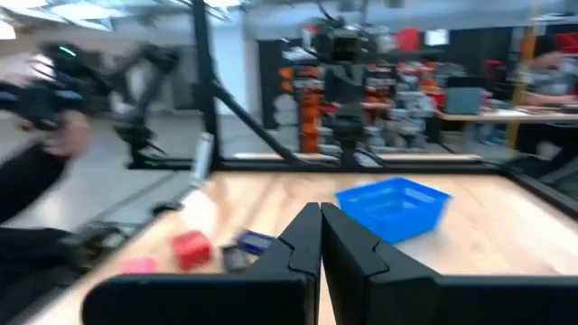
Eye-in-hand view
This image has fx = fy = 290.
Of the surface at (x=487, y=199) and the surface at (x=140, y=156), the more distant from the viewpoint is the surface at (x=140, y=156).
The estimated depth of the surface at (x=440, y=118) from the camera is 2.045 meters.
The surface at (x=273, y=197) is at a depth of 0.618 meters.
The surface at (x=140, y=156) lies at a distance from the surface at (x=556, y=31) of about 4.257 meters.
The estimated depth of the surface at (x=556, y=31) from the camera is 3.138 meters.
